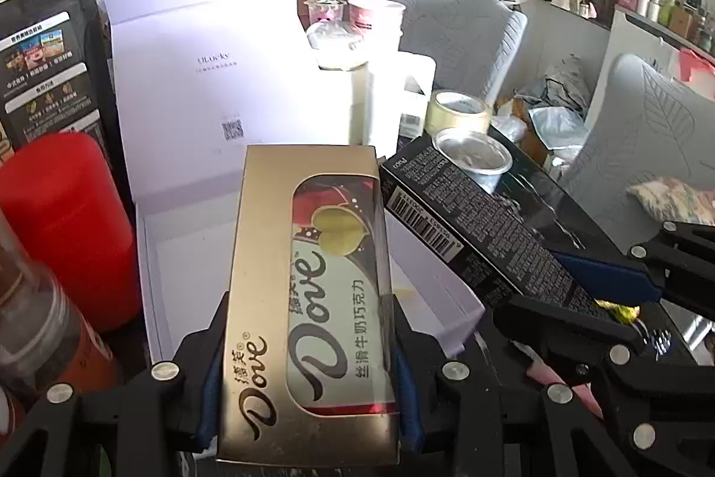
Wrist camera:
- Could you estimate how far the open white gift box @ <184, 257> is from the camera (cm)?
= 33.8
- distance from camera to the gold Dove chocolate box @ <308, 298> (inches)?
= 3.6
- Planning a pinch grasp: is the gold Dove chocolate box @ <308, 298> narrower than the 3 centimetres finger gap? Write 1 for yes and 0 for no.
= 0
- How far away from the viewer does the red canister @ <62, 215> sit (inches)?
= 7.8
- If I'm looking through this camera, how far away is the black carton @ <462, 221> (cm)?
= 11.5
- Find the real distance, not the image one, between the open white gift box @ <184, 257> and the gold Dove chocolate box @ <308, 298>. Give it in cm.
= 27.5
